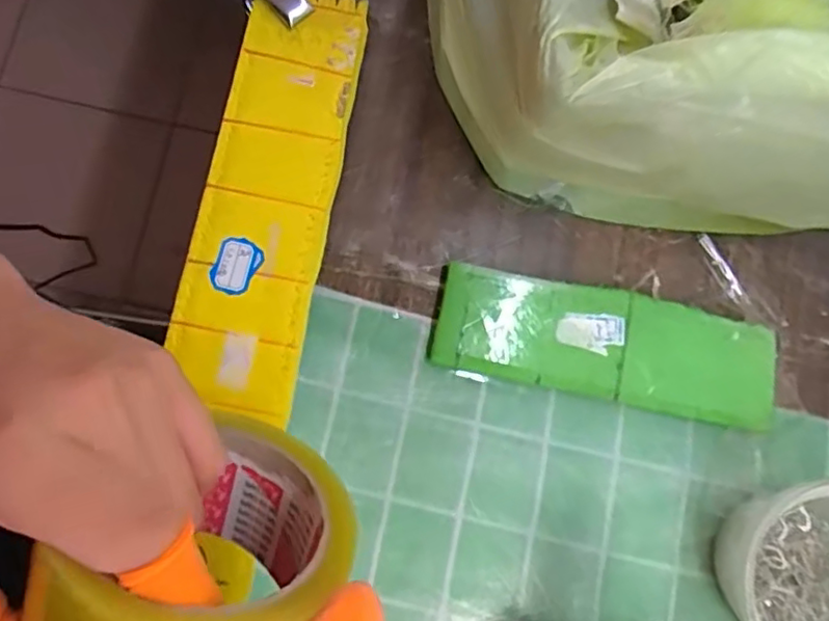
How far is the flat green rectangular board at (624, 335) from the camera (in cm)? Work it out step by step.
Opposite edges: (436, 309), (775, 379)
True span ≈ 18.5 cm
Span in the image = √((775 - 436)² + (379 - 309)²) = 346 px
Focal length ≈ 640 px
Depth = focal length × true span / span in the image = 640 × 18.5 / 346 = 34.2 cm
